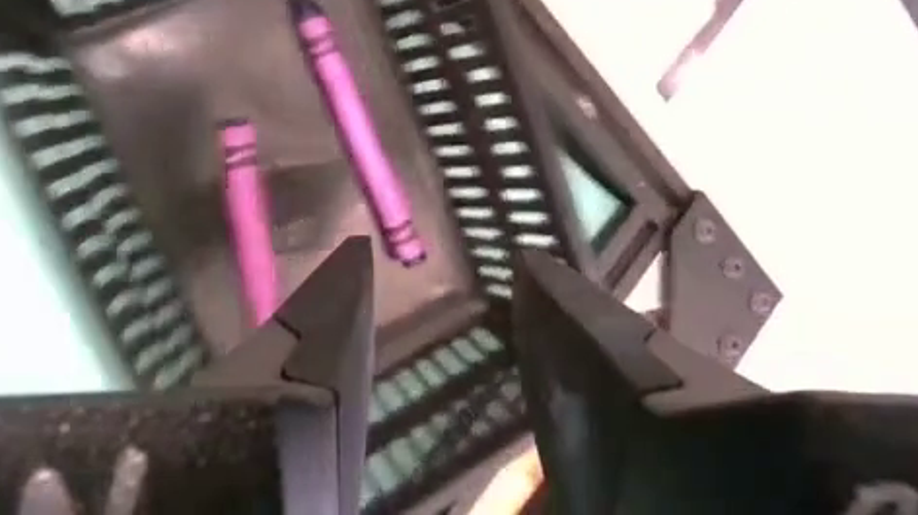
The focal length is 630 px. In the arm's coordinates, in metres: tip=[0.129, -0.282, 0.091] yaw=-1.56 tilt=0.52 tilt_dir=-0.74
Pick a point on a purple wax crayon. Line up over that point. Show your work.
Purple wax crayon: pixel (246, 187)
Going straight down, the gripper lands at: (319, 235)
Error right in the image ≈ -0.022 m
Error up in the image ≈ 0.014 m
Image right, in the arm's axes = (cos(yaw), sin(yaw)) = (cos(-1.56), sin(-1.56)) = (0.011, -1.000)
Image up, in the arm's axes = (-sin(yaw), cos(yaw)) = (1.000, 0.011)
Move = error right × image right + error up × image up = -0.022 × (0.011, -1.000) + 0.014 × (1.000, 0.011) = (0.014, 0.022) m
Goal = tip + move = (0.129, -0.282) + (0.014, 0.022) = (0.143, -0.260) m
Length of the move = √(0.014² + 0.022²) = 0.026 m
Lined up before the move (within 0.02 m)? 0.026 ≥ 0.02, so no
